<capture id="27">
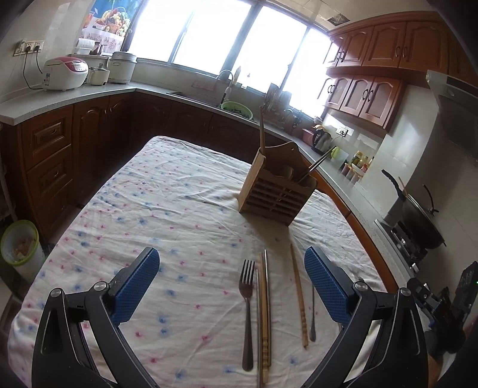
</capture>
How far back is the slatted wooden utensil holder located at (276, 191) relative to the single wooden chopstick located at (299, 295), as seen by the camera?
~12.0 centimetres
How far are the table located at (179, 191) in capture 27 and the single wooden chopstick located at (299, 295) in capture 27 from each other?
~32.7 centimetres
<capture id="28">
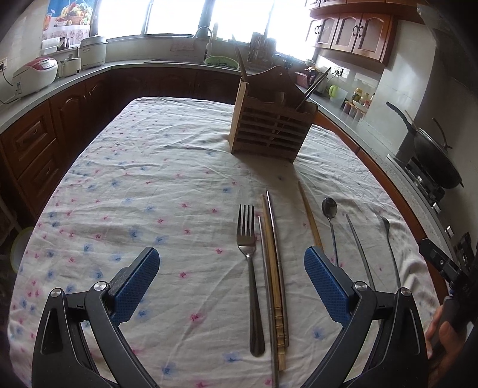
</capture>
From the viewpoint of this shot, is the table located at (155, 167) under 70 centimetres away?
Yep
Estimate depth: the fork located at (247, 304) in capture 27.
~23.8 centimetres
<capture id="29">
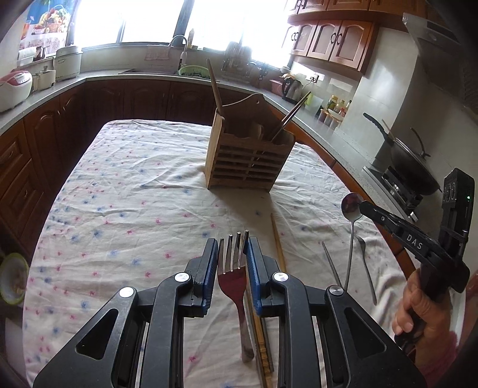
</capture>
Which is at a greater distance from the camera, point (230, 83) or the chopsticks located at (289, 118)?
Point (230, 83)
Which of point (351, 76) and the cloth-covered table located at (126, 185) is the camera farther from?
Point (351, 76)
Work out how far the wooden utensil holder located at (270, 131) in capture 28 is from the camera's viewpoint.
~32.8 centimetres
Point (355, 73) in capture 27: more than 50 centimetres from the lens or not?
Yep
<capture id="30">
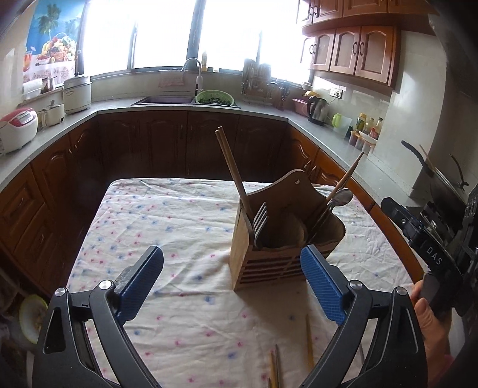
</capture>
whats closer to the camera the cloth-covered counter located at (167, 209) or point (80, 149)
The cloth-covered counter located at (167, 209)
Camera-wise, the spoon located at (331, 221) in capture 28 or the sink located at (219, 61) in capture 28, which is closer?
The spoon
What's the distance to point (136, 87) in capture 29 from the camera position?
~105.5 centimetres
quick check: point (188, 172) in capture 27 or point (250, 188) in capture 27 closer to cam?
Point (250, 188) in capture 27
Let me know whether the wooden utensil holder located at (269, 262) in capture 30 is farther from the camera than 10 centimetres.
Yep
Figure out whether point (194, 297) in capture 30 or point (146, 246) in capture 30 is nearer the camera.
Point (194, 297) in capture 30
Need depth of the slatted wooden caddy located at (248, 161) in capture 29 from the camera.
~33.4 centimetres
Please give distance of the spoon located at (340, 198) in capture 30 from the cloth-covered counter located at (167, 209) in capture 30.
~34.7 centimetres
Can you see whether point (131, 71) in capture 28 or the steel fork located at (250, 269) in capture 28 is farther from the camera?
Point (131, 71) in capture 28
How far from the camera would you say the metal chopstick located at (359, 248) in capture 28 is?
~24.3 centimetres
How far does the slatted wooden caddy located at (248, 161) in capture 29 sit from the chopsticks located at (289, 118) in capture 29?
~13.1 centimetres
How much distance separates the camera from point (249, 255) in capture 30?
~20.9 centimetres
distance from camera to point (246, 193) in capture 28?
~27.8 centimetres
